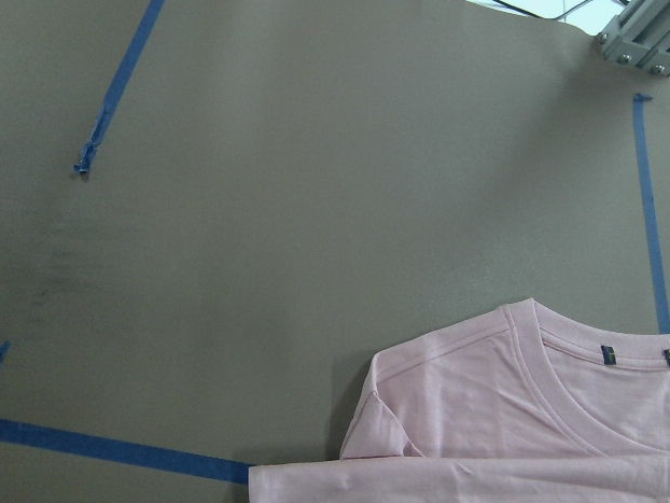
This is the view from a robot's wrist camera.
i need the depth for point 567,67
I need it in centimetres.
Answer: 42.9 cm
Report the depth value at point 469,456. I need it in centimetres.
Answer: 28.2 cm
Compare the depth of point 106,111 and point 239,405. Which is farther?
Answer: point 106,111
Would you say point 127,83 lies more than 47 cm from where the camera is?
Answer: nope
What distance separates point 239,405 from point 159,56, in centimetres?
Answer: 24.9 cm
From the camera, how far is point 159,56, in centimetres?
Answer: 35.7 cm
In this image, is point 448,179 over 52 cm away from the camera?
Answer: nope
